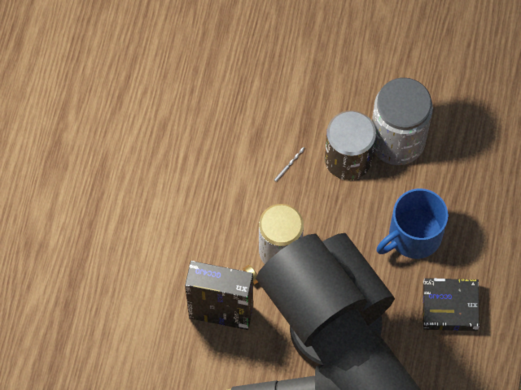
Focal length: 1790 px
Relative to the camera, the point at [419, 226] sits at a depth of 9.0 ft.
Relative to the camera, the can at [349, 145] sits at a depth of 8.8 ft.
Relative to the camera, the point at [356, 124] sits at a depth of 8.8 ft.
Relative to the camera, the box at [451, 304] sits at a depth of 8.8 ft.
